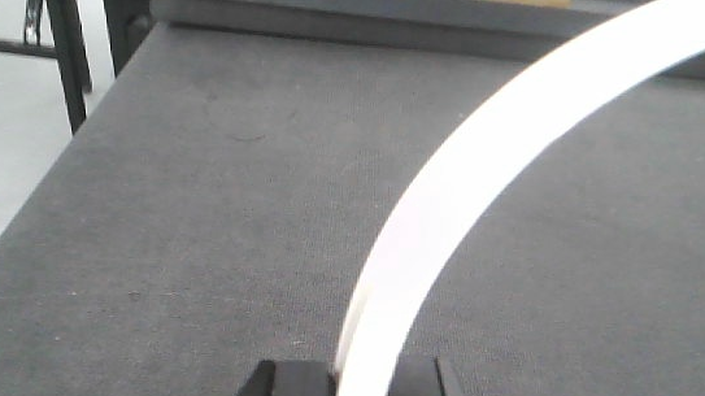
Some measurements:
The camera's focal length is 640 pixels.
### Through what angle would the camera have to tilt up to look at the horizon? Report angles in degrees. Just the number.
36

